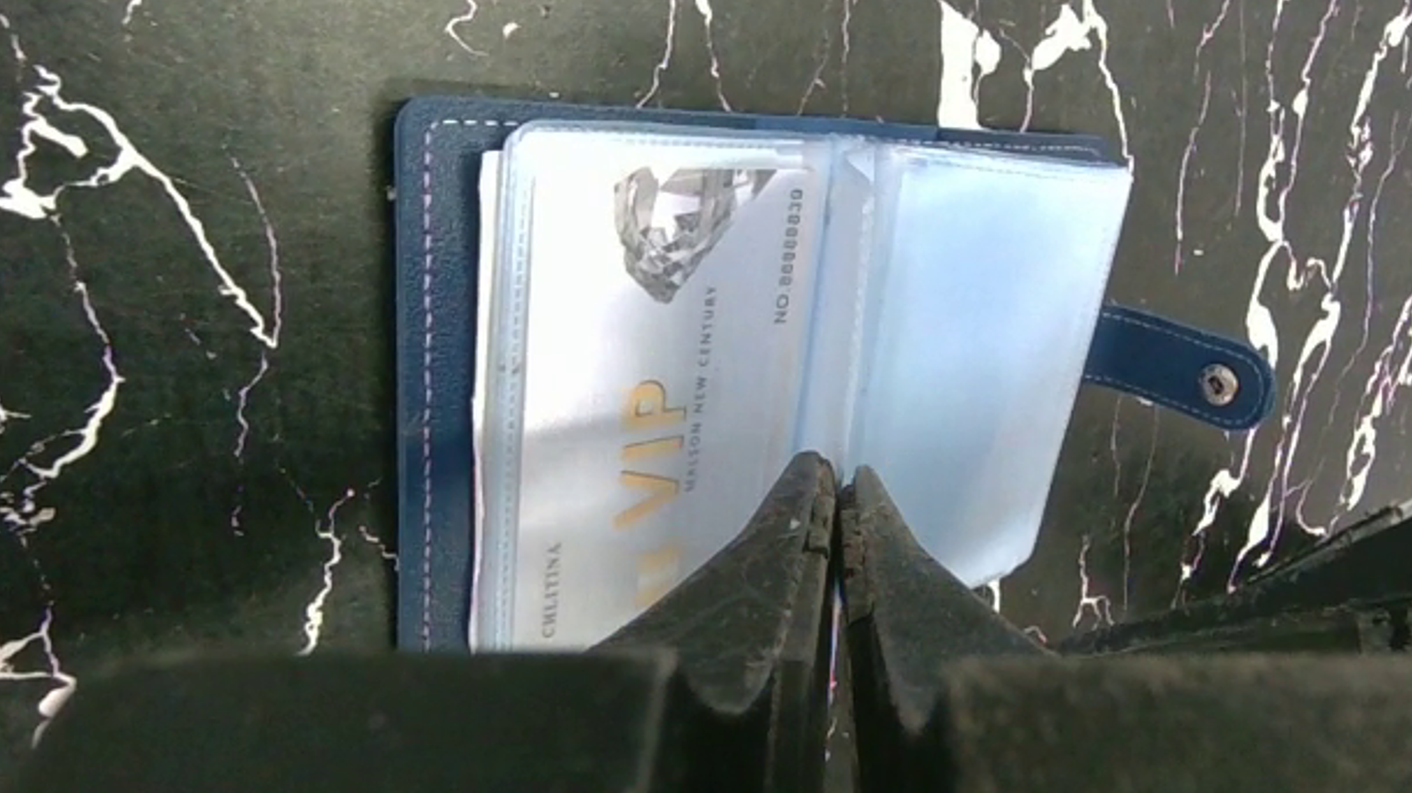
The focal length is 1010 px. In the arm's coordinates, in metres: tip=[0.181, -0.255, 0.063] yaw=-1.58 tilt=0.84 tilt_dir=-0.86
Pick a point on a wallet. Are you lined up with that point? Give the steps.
Wallet: at (712, 290)
Where the gripper would land if lowered vertically: (687, 400)
Error right in the image ≈ 0.006 m
Error up in the image ≈ 0.019 m
Image right, in the arm's axes = (cos(yaw), sin(yaw)) = (cos(-1.58), sin(-1.58)) = (-0.009, -1.000)
Image up, in the arm's axes = (-sin(yaw), cos(yaw)) = (1.000, -0.009)
Move = error right × image right + error up × image up = 0.006 × (-0.009, -1.000) + 0.019 × (1.000, -0.009) = (0.019, -0.006) m
New position = tip + move = (0.181, -0.255) + (0.019, -0.006) = (0.200, -0.261) m
Distance to move = √(0.019² + (-0.006)²) = 0.01992 m
Lined up (within 0.02 m)? 0.01992 < 0.02, so yes
